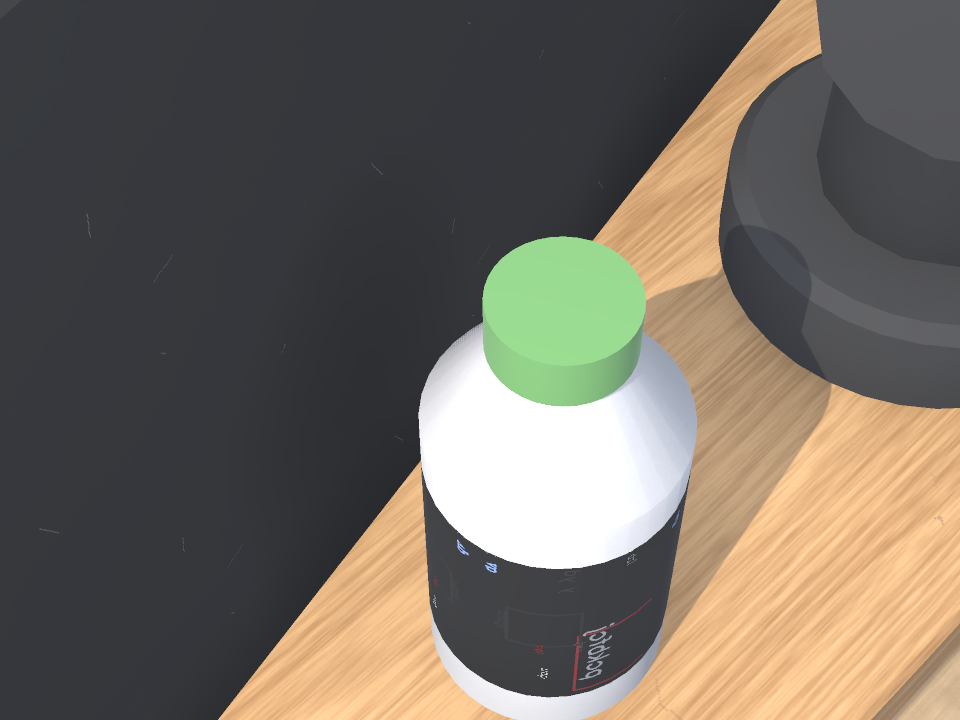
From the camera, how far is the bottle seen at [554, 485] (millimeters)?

323

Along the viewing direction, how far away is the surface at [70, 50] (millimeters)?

236

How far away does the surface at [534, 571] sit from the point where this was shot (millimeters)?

339

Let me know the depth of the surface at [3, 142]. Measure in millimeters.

233

